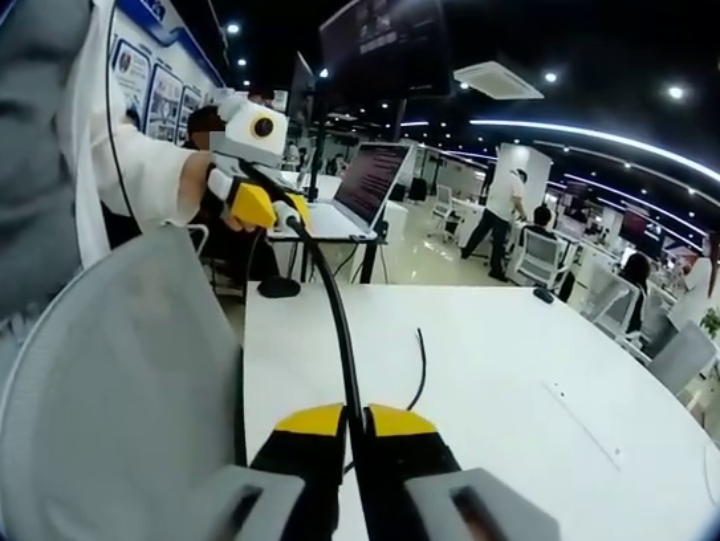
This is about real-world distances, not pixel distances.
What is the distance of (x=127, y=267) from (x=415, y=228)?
194.75 inches

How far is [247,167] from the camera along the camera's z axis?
0.269m

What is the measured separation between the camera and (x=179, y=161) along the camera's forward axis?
0.274m

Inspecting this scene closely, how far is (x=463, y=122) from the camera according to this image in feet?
15.627

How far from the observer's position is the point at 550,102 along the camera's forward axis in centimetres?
275.3

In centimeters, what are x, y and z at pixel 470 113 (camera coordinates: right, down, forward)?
(210.6, -304.7, 449.4)

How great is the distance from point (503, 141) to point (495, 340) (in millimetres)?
6095

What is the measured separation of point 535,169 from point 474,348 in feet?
20.206

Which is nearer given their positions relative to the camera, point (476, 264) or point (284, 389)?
point (284, 389)

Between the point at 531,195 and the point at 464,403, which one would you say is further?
the point at 531,195

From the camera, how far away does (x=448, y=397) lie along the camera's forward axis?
425 millimetres

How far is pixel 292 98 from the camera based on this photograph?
121.9cm

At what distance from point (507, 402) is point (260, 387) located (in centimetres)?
42.9

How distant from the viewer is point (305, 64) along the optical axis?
1.207m

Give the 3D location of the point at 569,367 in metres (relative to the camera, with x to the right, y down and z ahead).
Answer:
(0.541, 0.244, 0.540)

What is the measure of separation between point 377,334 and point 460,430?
0.265 metres

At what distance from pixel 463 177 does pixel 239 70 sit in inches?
183.59

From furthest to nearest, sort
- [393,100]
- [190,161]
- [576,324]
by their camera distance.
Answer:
1. [576,324]
2. [393,100]
3. [190,161]

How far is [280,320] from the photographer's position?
552mm

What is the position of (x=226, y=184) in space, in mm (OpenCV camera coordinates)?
(-116, -75, 216)

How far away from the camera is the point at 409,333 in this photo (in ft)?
1.947

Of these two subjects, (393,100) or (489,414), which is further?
(393,100)

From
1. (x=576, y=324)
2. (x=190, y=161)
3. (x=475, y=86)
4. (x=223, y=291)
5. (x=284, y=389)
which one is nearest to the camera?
(x=190, y=161)
